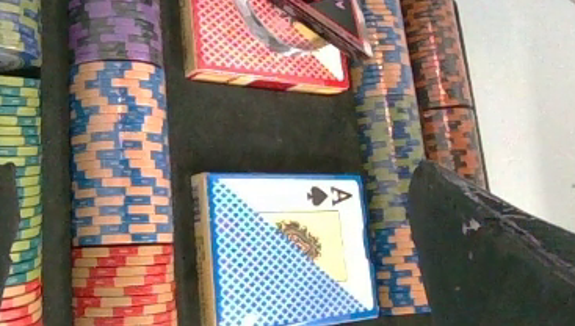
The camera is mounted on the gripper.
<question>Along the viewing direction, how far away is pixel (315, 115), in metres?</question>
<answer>0.329</answer>
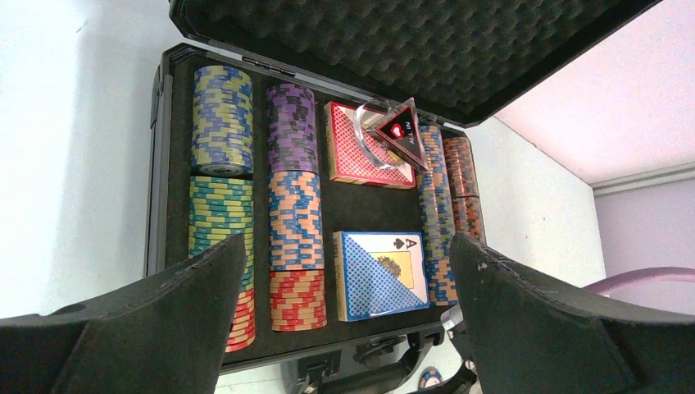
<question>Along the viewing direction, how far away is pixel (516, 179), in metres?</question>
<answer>0.591</answer>
